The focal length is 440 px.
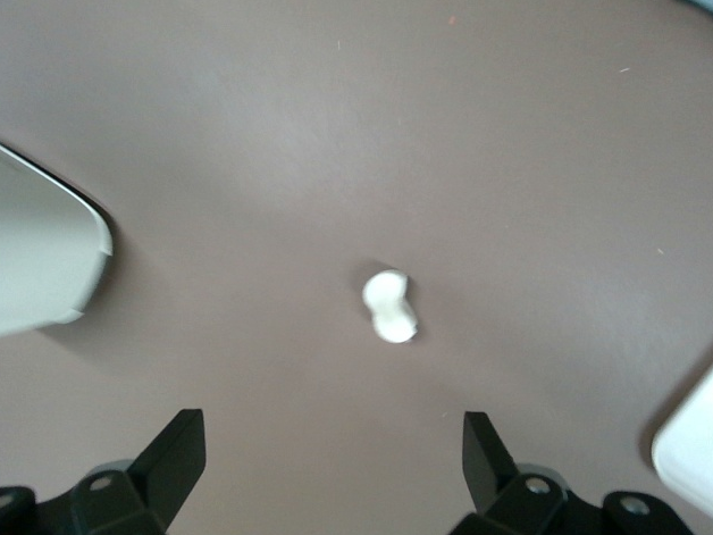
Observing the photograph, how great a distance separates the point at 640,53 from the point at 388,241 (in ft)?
0.862

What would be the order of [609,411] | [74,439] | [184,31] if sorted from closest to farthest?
[609,411] → [184,31] → [74,439]

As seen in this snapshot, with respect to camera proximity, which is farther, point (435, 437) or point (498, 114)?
point (435, 437)

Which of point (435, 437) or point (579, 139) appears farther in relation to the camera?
point (435, 437)

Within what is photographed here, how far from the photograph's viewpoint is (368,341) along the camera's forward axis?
1.386 feet

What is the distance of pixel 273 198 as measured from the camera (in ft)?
1.387

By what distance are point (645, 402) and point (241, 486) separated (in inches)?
15.80

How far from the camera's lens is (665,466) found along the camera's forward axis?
1.271ft

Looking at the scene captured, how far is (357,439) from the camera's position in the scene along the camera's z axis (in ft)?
1.421

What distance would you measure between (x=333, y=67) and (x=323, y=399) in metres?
0.315

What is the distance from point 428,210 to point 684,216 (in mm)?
217

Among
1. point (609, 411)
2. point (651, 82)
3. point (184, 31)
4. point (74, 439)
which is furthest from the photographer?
point (74, 439)

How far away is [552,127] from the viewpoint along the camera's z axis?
1.245 feet

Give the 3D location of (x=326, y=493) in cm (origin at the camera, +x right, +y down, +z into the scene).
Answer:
(-3.1, 23.0, 44.3)

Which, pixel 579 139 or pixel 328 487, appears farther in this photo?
pixel 328 487

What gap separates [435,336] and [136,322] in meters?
0.306

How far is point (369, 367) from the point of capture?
0.424 meters

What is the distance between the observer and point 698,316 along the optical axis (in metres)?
0.376

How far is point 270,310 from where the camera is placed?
1.424 feet

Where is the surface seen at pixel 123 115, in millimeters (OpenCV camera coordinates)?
(-232, -151, 438)

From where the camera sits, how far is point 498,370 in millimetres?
406

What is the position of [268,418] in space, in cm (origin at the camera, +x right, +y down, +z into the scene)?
(-8.9, 15.3, 44.5)

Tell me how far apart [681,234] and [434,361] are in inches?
9.48
